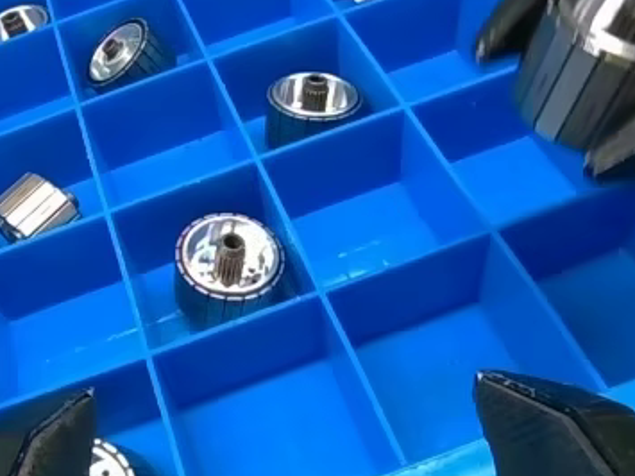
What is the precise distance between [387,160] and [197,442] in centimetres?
11.5

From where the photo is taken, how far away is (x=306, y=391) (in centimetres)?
21.5

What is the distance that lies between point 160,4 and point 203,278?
0.130m

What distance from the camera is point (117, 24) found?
0.282 metres

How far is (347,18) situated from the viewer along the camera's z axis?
266 millimetres

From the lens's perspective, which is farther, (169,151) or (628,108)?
(169,151)

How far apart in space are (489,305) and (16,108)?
20.7 cm

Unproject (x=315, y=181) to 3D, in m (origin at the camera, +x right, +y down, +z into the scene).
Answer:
(-0.001, -0.019, 0.246)

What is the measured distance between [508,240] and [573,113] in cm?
7.1

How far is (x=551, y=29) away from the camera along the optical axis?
155mm

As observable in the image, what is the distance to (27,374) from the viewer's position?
0.221 metres

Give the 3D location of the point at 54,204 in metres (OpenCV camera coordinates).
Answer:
(-0.088, -0.011, 0.229)

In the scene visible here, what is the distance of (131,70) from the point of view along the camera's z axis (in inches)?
10.65

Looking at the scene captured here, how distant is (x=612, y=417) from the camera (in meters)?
0.083

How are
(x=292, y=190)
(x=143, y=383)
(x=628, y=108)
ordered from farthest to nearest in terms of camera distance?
(x=292, y=190) → (x=143, y=383) → (x=628, y=108)

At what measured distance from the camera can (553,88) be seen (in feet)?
0.493

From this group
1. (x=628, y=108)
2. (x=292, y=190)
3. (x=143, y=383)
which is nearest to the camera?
(x=628, y=108)

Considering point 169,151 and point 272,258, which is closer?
point 272,258

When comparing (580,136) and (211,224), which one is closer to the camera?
(580,136)

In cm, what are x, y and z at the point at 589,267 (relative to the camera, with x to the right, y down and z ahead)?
(8.4, 1.0, 23.3)

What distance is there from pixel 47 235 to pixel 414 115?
0.123 metres

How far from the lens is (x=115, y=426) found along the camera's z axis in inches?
8.10

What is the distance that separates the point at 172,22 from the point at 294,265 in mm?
131
